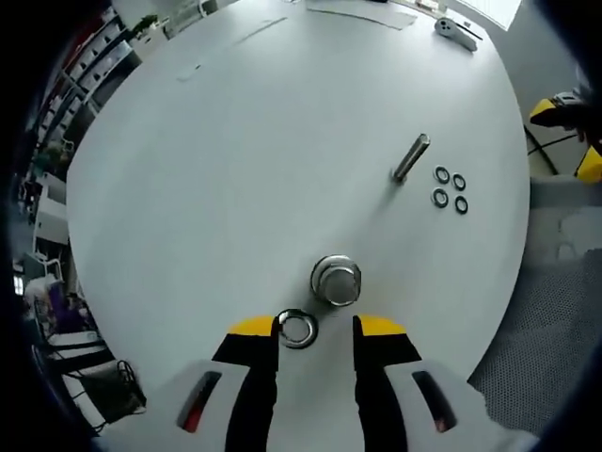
Depth estimate for the surface at (191, 77), please. No need to be exact. Tell me briefly.

Estimated at 23 centimeters.

Which of the surface at (246, 314) and the surface at (190, 106) is the camera farther from? Tell me briefly.

Probably the surface at (190, 106).

The surface at (319, 375): less than 9 centimeters from camera? Yes or no?

No.

Quick sanity check: the surface at (168, 250) more than 8 centimeters out from the camera? Yes or no?

Yes.

